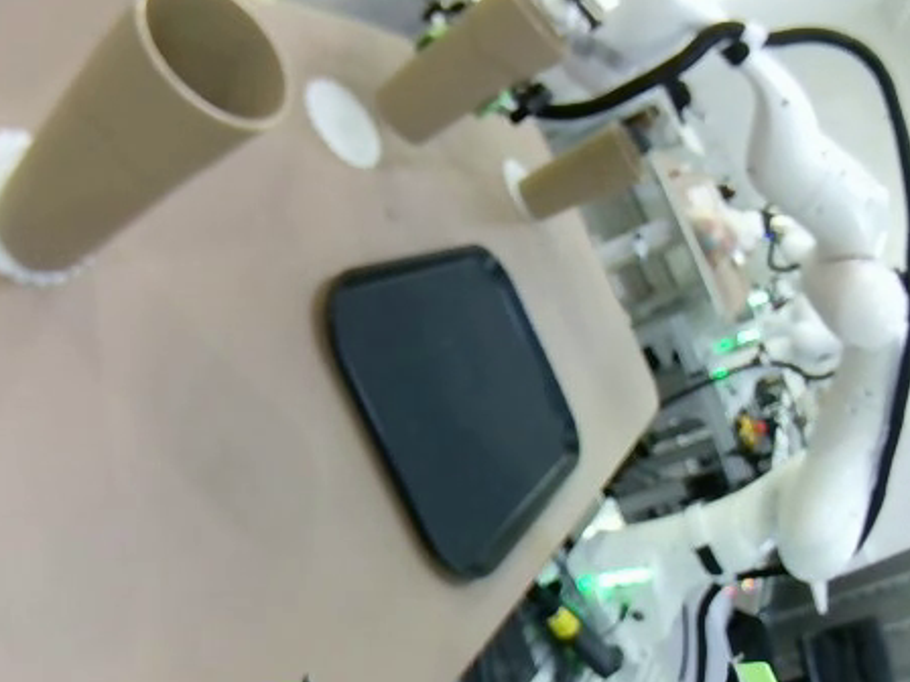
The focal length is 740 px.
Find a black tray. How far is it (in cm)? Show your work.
Pixel: (449, 378)
Opposite edges: (394, 261), (523, 530)
Apparent span = sqrt((523 - 394)^2 + (530 - 261)^2) = 298 px
Real span: about 26.7 cm
Depth = focal length * real span / apparent span = 740 * 26.7 / 298 = 66.3 cm
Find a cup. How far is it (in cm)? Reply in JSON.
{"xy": [106, 153], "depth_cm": 27.3}
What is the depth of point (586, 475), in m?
0.836
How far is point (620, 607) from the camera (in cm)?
106.6
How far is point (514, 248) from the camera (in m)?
0.876
